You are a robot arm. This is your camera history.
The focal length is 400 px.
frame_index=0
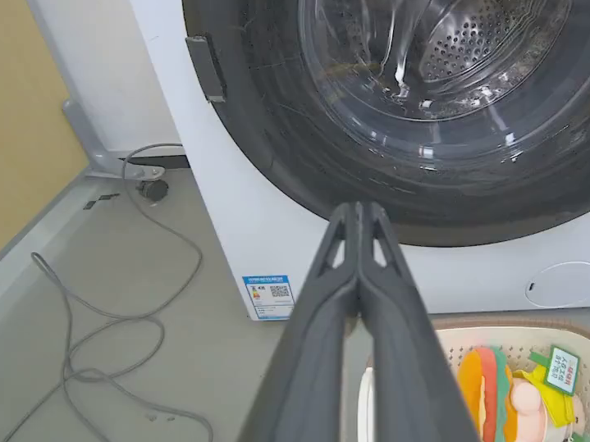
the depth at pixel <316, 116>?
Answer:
42.6 centimetres
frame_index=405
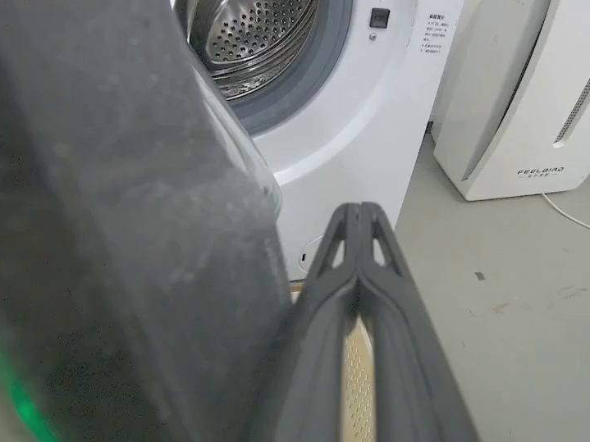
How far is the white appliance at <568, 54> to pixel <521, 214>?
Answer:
41.4 centimetres
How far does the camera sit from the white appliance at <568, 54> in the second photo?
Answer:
66.7 centimetres
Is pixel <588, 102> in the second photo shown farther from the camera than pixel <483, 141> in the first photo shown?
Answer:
yes
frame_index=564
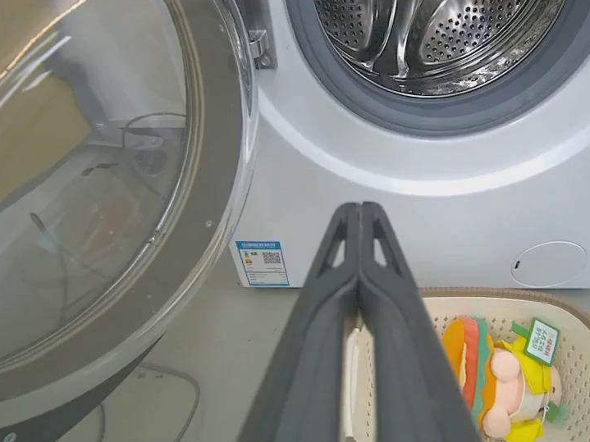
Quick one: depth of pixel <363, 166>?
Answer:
52.3 centimetres
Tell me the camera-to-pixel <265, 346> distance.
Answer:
66.7 centimetres
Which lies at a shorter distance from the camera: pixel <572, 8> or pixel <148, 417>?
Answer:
pixel <572, 8>
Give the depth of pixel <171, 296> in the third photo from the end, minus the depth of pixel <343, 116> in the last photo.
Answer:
36.0 centimetres
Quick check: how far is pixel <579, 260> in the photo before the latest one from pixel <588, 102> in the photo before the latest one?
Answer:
36.1 centimetres
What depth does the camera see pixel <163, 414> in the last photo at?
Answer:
62.1 centimetres
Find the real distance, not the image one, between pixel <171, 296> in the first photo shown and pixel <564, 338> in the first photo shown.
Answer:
68.7 centimetres
